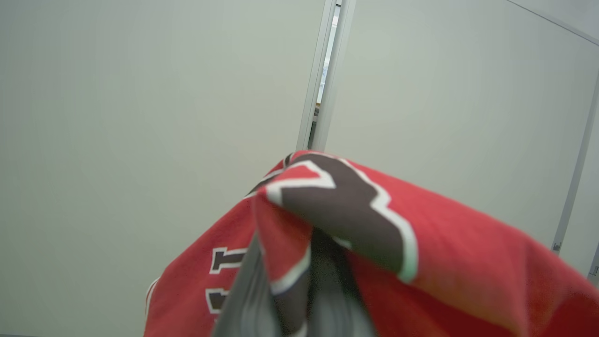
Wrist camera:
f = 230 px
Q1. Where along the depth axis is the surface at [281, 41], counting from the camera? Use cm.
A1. 54.8

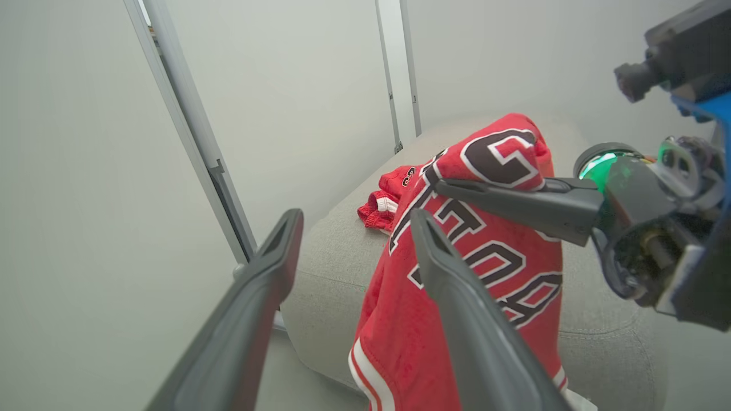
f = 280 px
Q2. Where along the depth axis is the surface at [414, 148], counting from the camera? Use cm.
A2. 90.0

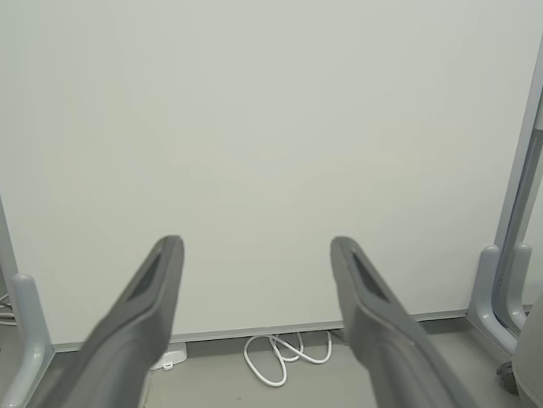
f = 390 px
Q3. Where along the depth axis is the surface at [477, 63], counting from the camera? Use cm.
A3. 69.2

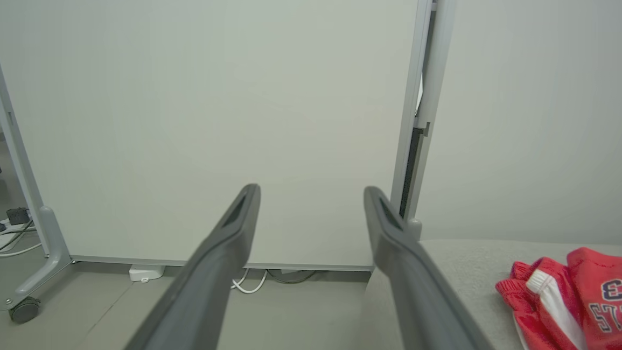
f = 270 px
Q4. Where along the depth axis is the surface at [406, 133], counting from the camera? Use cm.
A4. 62.6

